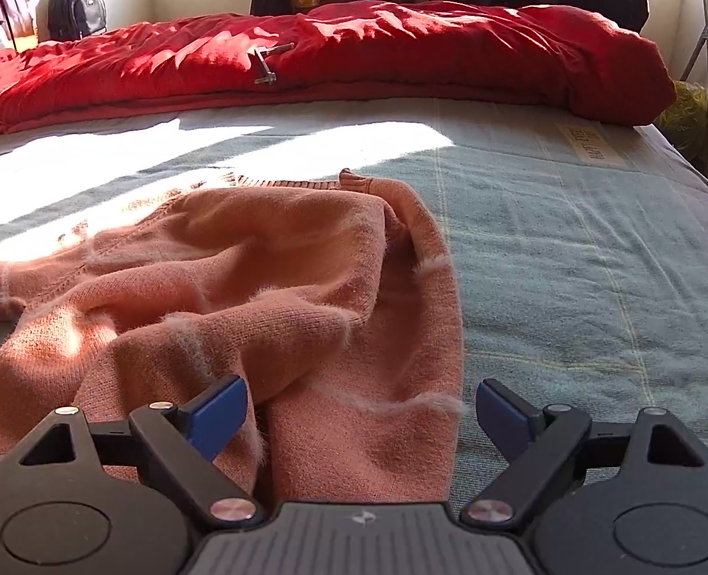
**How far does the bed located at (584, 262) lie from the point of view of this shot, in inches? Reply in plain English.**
The bed located at (584, 262) is at a depth of 14.5 inches.

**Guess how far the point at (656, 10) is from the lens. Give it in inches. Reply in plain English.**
Relative to the camera, the point at (656, 10) sits at a depth of 64.6 inches.

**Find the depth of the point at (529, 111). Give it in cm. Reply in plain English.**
Looking through the camera, the point at (529, 111) is about 66.8 centimetres away.

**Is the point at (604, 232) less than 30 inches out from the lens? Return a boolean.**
true

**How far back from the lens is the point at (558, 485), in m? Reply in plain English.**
The point at (558, 485) sits 0.066 metres from the camera.

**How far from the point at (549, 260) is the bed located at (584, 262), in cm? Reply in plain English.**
distance from the bed located at (584, 262) to the point at (549, 260) is roughly 3.7 centimetres

